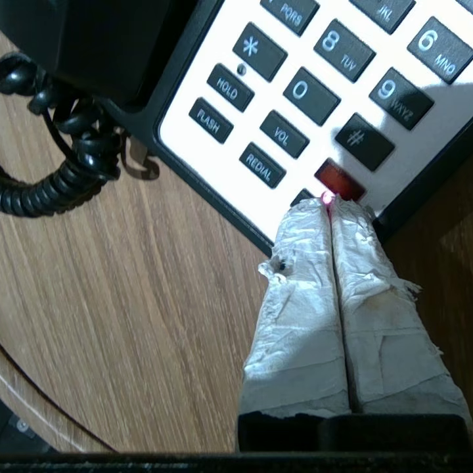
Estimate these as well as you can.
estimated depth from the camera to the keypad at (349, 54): 11 cm.
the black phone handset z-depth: 12 cm.
